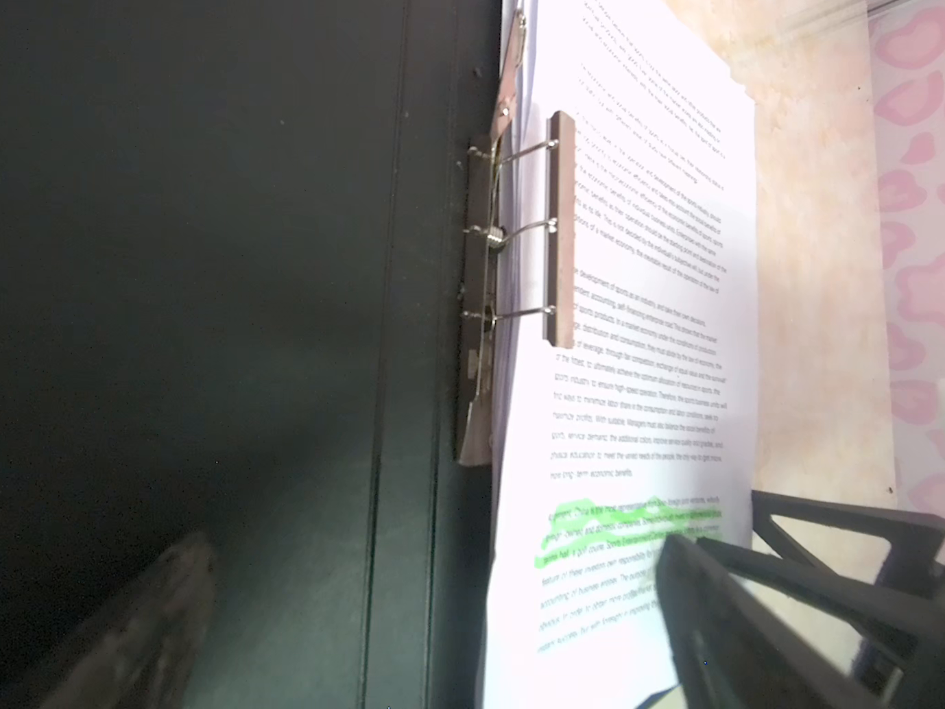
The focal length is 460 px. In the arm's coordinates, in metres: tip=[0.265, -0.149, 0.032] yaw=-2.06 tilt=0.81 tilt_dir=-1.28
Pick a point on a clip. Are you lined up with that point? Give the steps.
Clip: pixel (561, 227)
Going straight down, the gripper lands at: (357, 516)
Gap right in the image ≈ 0.058 m
Gap up in the image ≈ 0.073 m
Image right, in the arm's axes = (cos(yaw), sin(yaw)) = (cos(-2.06), sin(-2.06)) = (-0.470, -0.883)
Image up, in the arm's axes = (-sin(yaw), cos(yaw)) = (0.883, -0.470)
Move = gap right * image right + gap up * image up = 0.058 * (-0.470, -0.883) + 0.073 * (0.883, -0.470) = (0.037, -0.086) m
New position = tip + move = (0.265, -0.149) + (0.037, -0.086) = (0.302, -0.235) m
Distance to move = sqrt(0.037^2 + (-0.086)^2) = 0.094 m
Lined up (within 0.02 m)? 0.094 >= 0.02, so no
